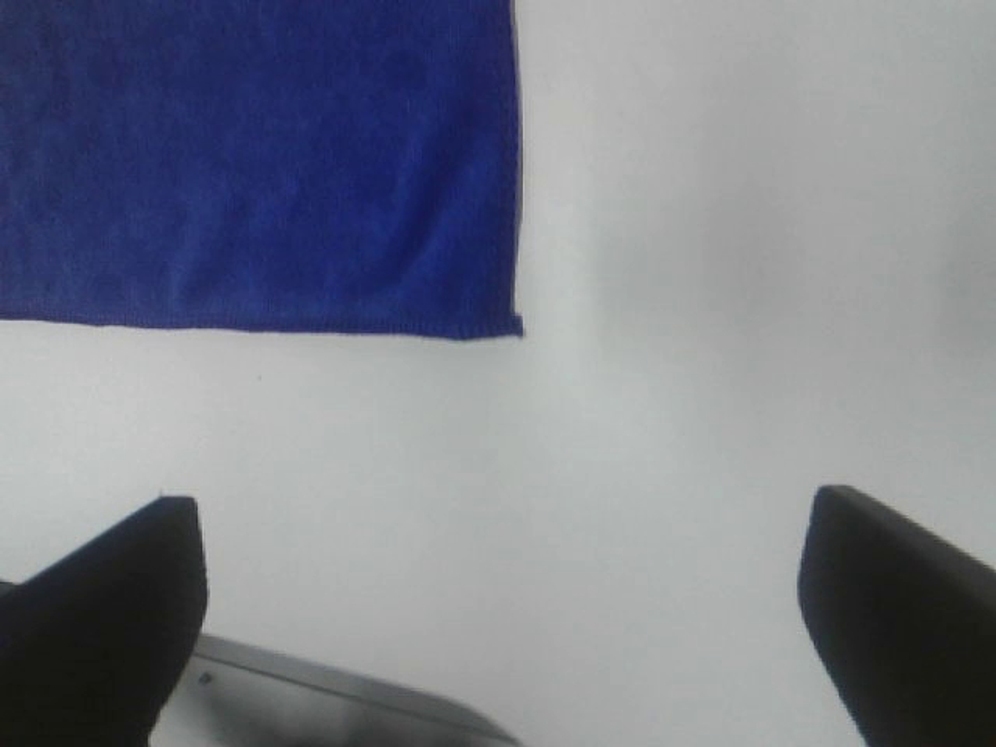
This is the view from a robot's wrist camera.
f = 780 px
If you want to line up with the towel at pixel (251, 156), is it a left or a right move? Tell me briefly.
Left, that's it.

